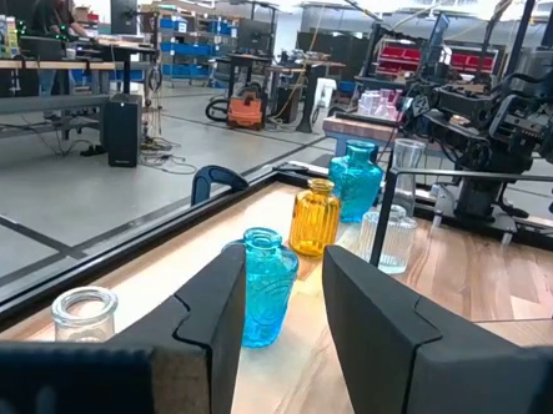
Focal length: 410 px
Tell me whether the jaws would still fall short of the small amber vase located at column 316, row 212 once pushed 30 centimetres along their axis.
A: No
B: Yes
B
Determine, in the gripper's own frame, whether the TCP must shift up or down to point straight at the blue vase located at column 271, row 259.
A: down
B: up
A
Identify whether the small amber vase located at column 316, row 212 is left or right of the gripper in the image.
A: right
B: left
A
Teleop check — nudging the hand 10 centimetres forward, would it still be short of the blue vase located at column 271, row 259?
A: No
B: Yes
B
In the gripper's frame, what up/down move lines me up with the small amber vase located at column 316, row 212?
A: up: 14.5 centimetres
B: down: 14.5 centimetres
B
